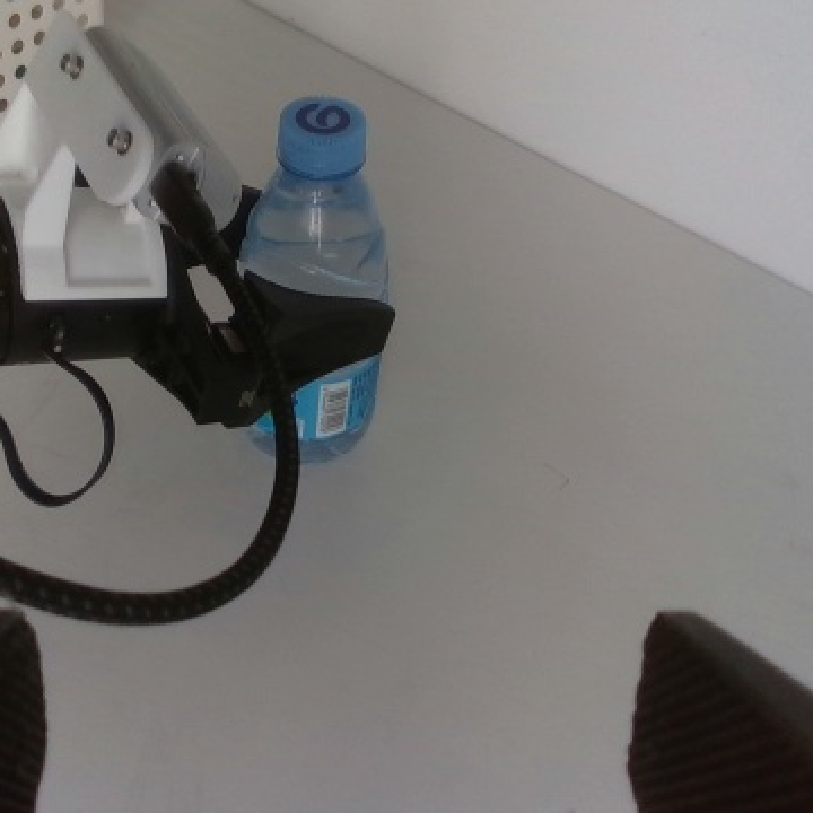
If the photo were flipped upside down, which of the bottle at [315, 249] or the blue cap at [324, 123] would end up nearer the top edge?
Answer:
The bottle
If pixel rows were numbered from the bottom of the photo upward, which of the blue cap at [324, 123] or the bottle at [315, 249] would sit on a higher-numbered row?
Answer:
The blue cap
